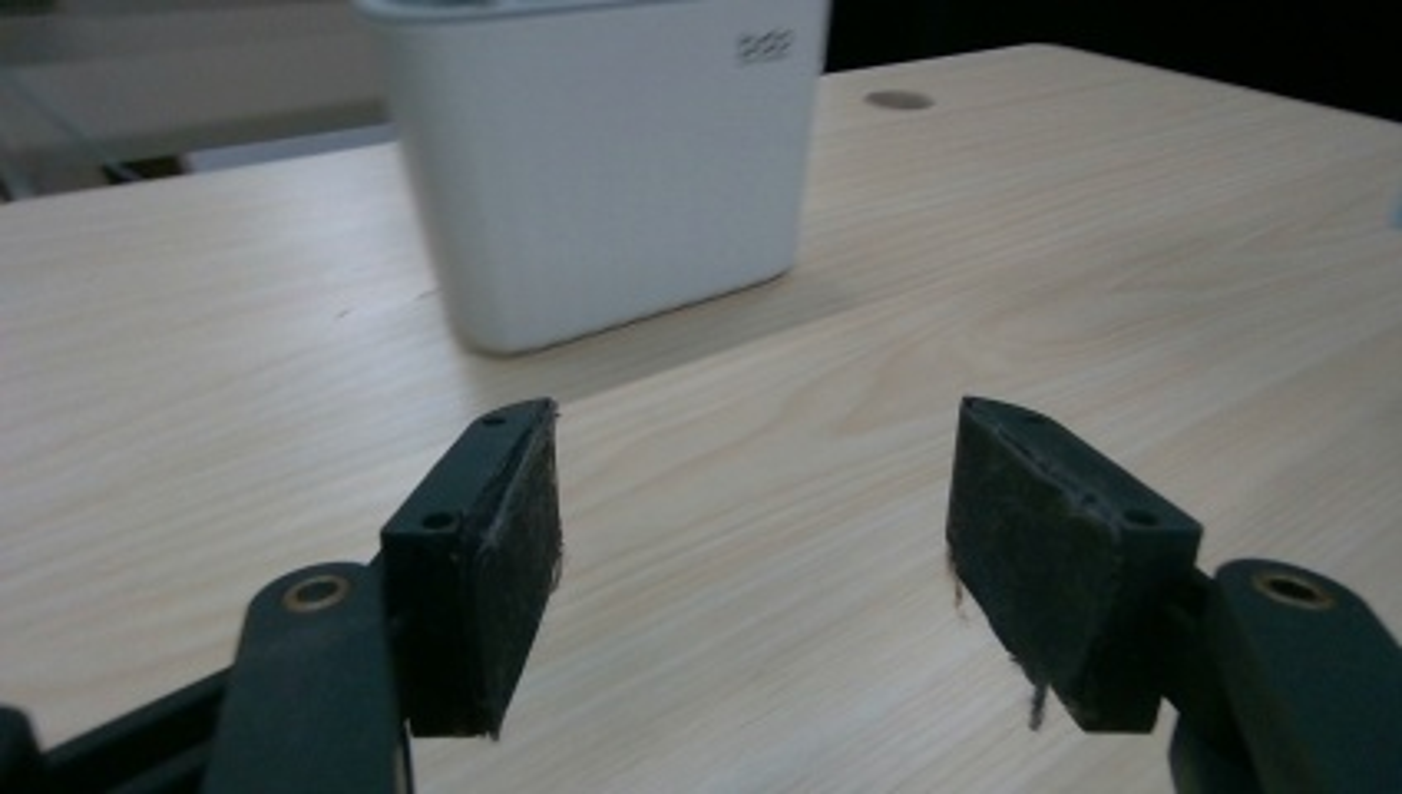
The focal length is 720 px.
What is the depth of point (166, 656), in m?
0.160
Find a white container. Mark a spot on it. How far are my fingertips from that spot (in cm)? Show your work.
Where the fingertips would meet: at (761, 445), depth ≈ 11.4 cm
White container: at (600, 120), depth ≈ 21.7 cm
Forward = object depth − fingertip depth = 21.7 − 11.4 = 10.3 cm
Right of the fingertips ≈ -4.0 cm
Down from the fingertips ≈ -9.1 cm
Distance = √(forward² + right² + down²) = √(10.3² + (-4.0)² + (-9.1)²) = 14.3 cm
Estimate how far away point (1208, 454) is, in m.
0.219
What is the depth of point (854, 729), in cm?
15.0
